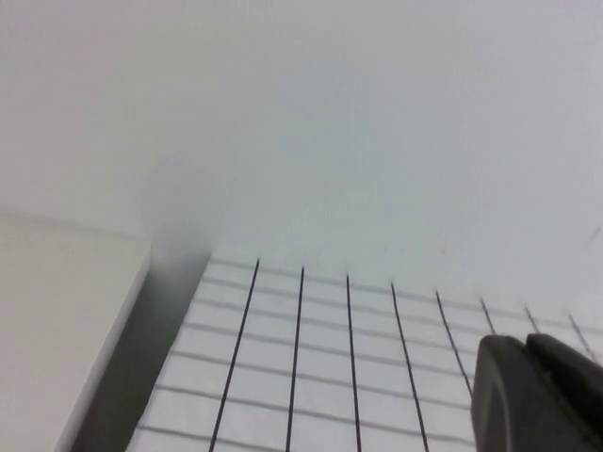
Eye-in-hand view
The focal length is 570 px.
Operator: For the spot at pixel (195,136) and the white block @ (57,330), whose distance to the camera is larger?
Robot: spot at pixel (195,136)
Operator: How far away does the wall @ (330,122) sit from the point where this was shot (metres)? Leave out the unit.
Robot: 0.546
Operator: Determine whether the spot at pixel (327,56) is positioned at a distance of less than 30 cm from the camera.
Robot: no
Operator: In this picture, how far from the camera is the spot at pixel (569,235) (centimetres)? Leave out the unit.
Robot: 58.7
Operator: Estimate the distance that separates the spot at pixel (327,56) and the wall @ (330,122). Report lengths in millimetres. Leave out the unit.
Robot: 61
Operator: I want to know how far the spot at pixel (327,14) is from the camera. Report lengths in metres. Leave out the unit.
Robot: 0.502
